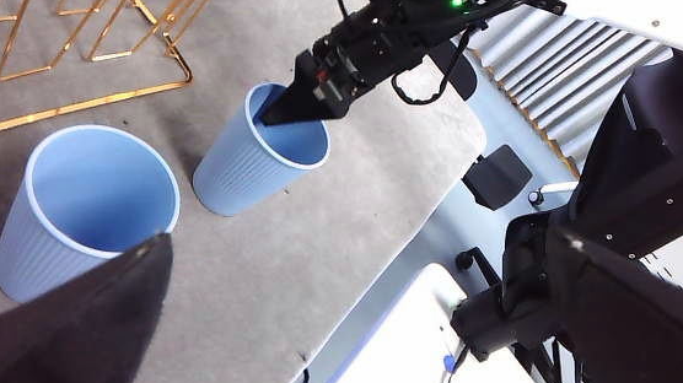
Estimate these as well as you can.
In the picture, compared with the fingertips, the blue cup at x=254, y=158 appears higher.
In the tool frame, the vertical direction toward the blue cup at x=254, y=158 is down.
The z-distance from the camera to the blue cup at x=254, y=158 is 41.5 cm.
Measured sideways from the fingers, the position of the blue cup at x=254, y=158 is 7.9 cm left.
